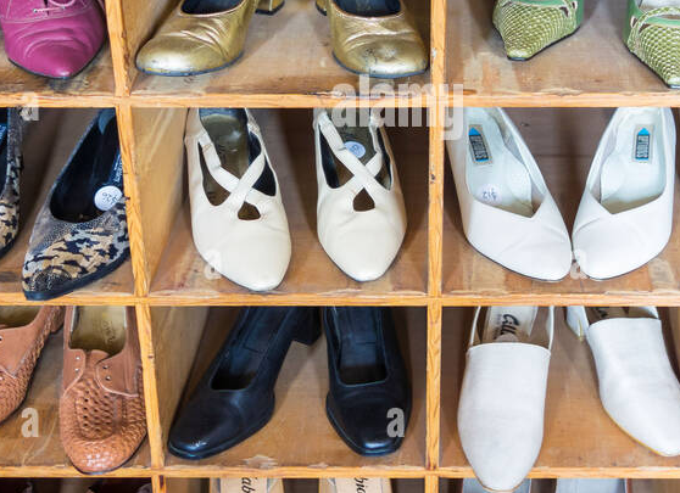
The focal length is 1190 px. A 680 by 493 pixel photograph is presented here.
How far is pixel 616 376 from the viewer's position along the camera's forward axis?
7.23 ft

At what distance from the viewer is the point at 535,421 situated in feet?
6.97

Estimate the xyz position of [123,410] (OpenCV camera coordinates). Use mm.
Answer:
(-398, 302, 2244)

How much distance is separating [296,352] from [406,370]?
23cm

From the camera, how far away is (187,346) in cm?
236

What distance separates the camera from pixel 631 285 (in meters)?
1.99

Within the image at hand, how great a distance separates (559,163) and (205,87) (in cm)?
92

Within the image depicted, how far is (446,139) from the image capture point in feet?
7.57

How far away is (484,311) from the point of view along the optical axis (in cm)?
235

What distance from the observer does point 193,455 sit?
2163mm

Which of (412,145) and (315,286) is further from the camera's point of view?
(412,145)

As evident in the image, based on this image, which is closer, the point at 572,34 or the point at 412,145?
the point at 572,34

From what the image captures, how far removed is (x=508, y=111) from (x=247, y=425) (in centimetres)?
84

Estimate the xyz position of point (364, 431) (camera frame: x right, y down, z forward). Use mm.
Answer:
(46, 331, 2161)

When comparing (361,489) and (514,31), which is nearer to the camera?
(514,31)

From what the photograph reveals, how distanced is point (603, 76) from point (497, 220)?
1.14 ft

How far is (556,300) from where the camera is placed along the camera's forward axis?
1.97 meters

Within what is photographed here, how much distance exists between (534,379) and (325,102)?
70 centimetres

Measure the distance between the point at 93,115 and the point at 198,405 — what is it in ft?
2.16

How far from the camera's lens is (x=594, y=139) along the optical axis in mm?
2475

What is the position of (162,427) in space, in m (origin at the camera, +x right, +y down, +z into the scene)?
(-0.31, 0.32, 2.16)
